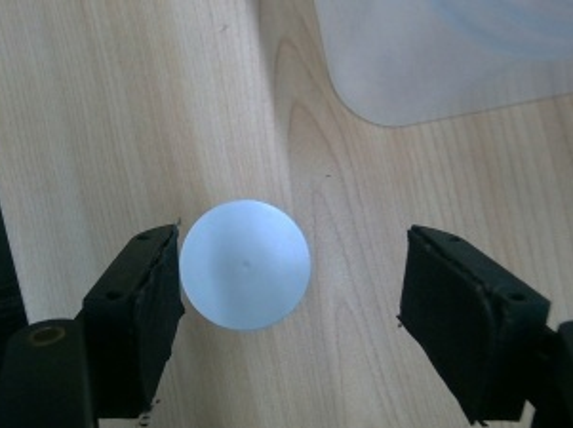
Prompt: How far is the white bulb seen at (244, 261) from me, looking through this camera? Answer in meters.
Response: 0.126 meters.

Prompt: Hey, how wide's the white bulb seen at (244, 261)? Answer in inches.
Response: Around 1.5 inches, I'd say.

